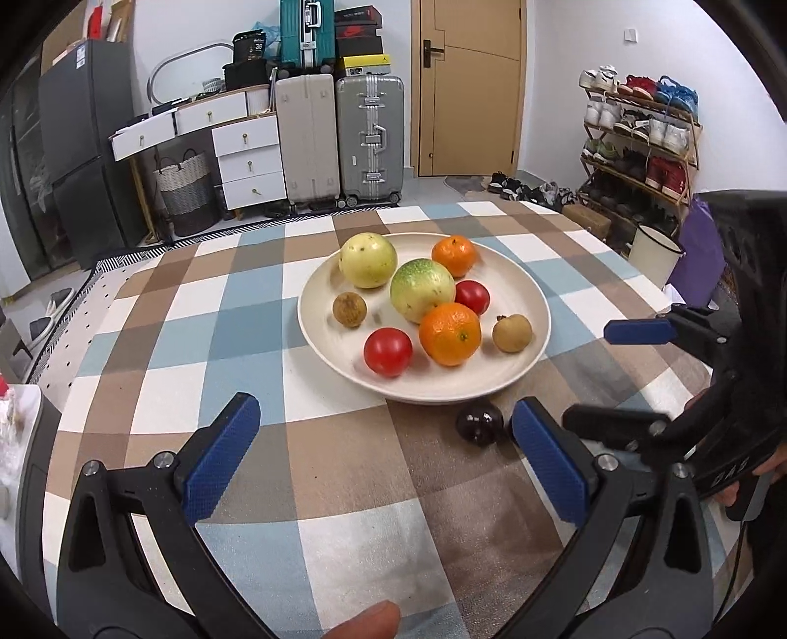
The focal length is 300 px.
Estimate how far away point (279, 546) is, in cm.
11.5
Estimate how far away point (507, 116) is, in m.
2.300
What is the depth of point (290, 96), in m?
1.490
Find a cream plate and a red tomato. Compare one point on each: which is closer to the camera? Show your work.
Cream plate: at (515, 291), depth: about 26.0 cm
Red tomato: at (389, 347), depth: about 18.9 cm
Compare the depths: 18.9 < 26.0
Closer: red tomato
